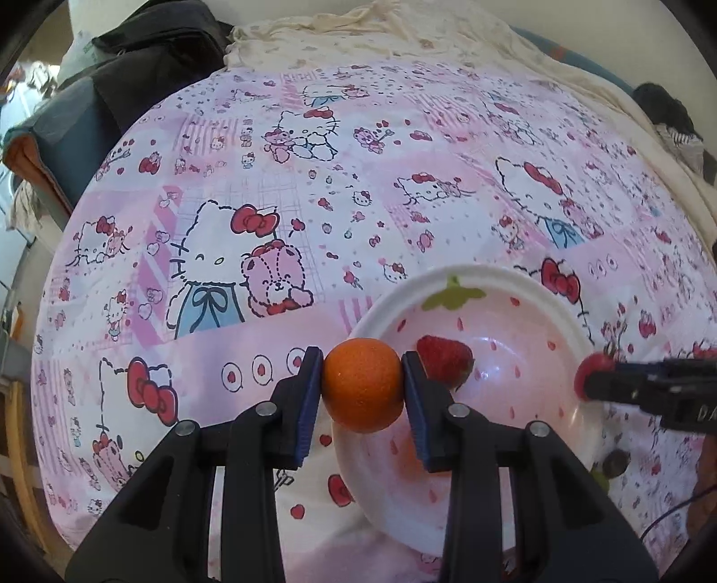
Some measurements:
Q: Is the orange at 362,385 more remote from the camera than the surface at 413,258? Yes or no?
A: No
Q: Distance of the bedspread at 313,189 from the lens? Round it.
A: ~24 cm
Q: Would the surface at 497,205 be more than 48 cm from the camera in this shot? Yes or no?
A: No
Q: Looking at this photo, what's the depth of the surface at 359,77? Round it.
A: ~43 cm
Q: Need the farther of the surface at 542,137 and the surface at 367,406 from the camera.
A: The surface at 542,137
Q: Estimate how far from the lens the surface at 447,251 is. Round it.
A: ~20 cm
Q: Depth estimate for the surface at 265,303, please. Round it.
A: ~17 cm
